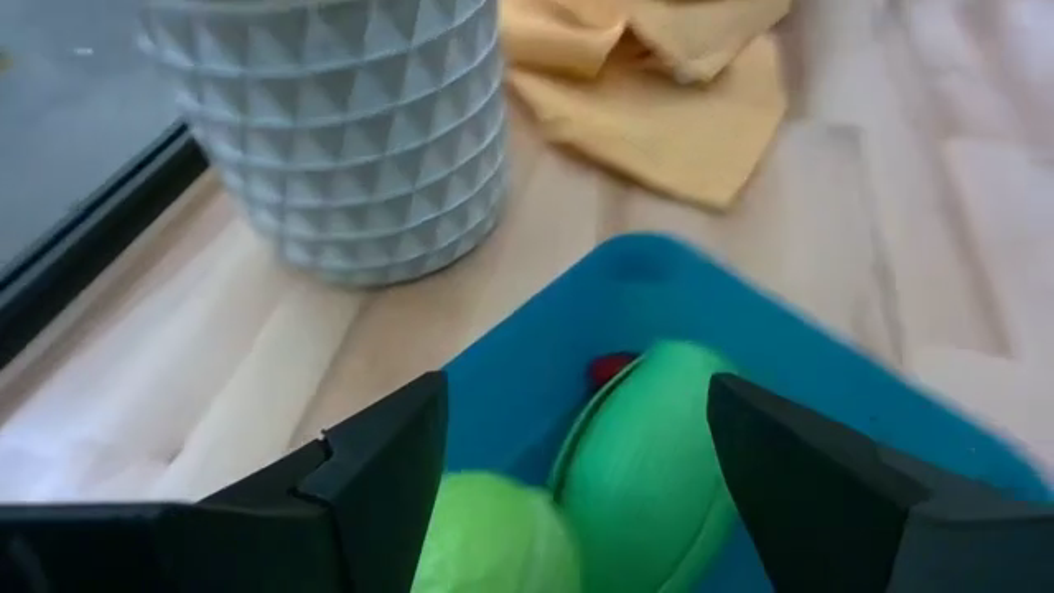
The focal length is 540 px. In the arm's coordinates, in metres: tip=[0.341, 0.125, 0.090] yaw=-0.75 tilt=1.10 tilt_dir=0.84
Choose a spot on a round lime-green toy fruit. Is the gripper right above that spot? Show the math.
Round lime-green toy fruit: pixel (499, 544)
Going straight down, the gripper lands at: (578, 536)
Error right in the image ≈ -0.023 m
Error up in the image ≈ -0.008 m
Image right, in the arm's axes = (cos(yaw), sin(yaw)) = (cos(-0.75), sin(-0.75)) = (0.732, -0.682)
Image up, in the arm's axes = (-sin(yaw), cos(yaw)) = (0.682, 0.732)
Move = error right × image right + error up × image up = -0.023 × (0.732, -0.682) + (-0.008) × (0.682, 0.732) = (-0.022, 0.010) m
New position = tip + move = (0.341, 0.125) + (-0.022, 0.010) = (0.319, 0.135) m
Length of the move = √((-0.022)² + 0.010²) = 0.024 m
Lined up (within 0.02 m)? 0.024 ≥ 0.02, so no
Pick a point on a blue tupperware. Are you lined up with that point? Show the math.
Blue tupperware: pixel (646, 290)
Going straight down, the gripper lands at: (578, 536)
Error right in the image ≈ 0.035 m
Error up in the image ≈ 0.098 m
Image right, in the arm's axes = (cos(yaw), sin(yaw)) = (cos(-0.75), sin(-0.75)) = (0.732, -0.682)
Image up, in the arm's axes = (-sin(yaw), cos(yaw)) = (0.682, 0.732)
Move = error right × image right + error up × image up = 0.035 × (0.732, -0.682) + 0.098 × (0.682, 0.732) = (0.092, 0.048) m
New position = tip + move = (0.341, 0.125) + (0.092, 0.048) = (0.433, 0.173) m
Length of the move = √(0.092² + 0.048²) = 0.104 m
Lined up (within 0.02 m)? 0.104 ≥ 0.02, so no
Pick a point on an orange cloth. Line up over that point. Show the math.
Orange cloth: pixel (646, 74)
Going straight down, the gripper lands at: (578, 536)
Error right in the image ≈ 0.067 m
Error up in the image ≈ 0.310 m
Image right, in the arm's axes = (cos(yaw), sin(yaw)) = (cos(-0.75), sin(-0.75)) = (0.732, -0.682)
Image up, in the arm's axes = (-sin(yaw), cos(yaw)) = (0.682, 0.732)
Move = error right × image right + error up × image up = 0.067 × (0.732, -0.682) + 0.310 × (0.682, 0.732) = (0.260, 0.181) m
New position = tip + move = (0.341, 0.125) + (0.260, 0.181) = (0.601, 0.306) m
Length of the move = √(0.260² + 0.181²) = 0.317 m
Lined up before the move (within 0.02 m)? 0.317 ≥ 0.02, so no
